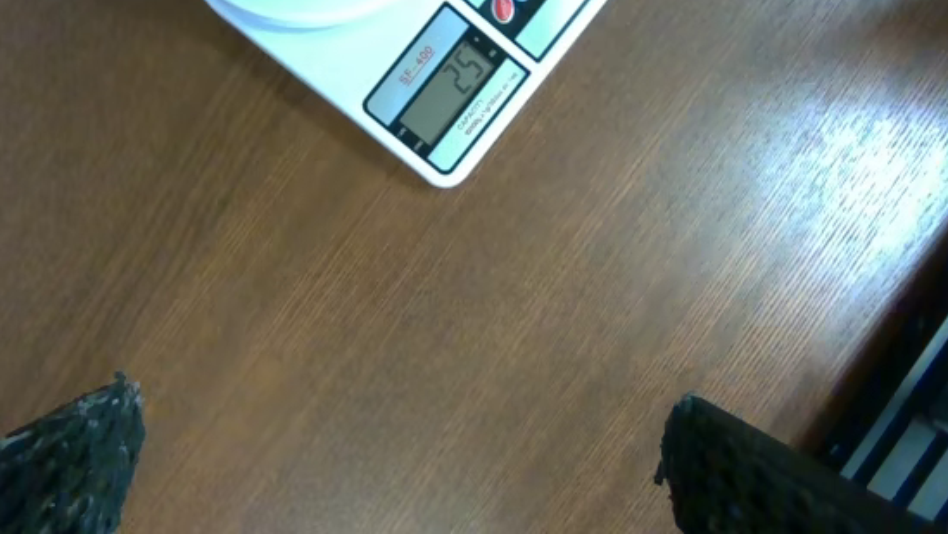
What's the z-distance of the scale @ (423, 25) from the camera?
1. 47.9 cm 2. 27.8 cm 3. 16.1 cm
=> 2. 27.8 cm
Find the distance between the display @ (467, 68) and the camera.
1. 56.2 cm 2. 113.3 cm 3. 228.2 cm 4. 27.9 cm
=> 4. 27.9 cm
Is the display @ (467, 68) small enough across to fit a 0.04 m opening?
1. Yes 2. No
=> 1. Yes
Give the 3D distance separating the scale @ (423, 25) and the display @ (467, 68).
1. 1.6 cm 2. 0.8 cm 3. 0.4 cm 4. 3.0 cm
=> 4. 3.0 cm
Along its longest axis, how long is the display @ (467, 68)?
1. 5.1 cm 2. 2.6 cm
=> 1. 5.1 cm
